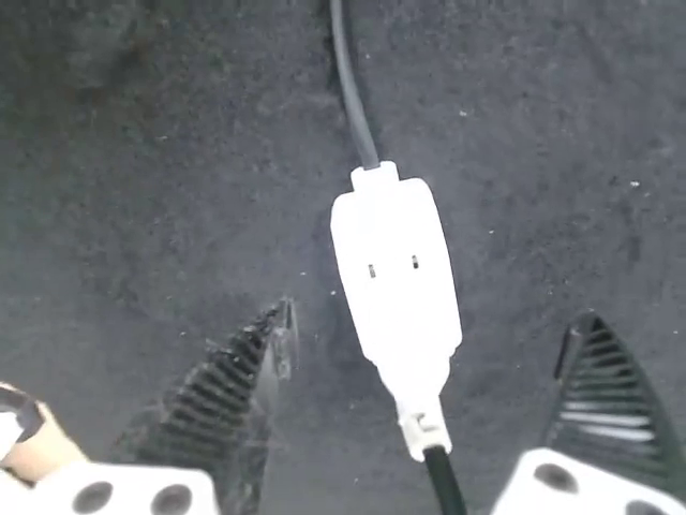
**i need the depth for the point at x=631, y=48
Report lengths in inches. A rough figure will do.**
5 in

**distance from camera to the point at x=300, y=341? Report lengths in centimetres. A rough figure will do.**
16 cm

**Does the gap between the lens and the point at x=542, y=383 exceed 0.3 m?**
no

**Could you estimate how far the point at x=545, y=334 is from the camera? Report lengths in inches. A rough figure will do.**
6 in

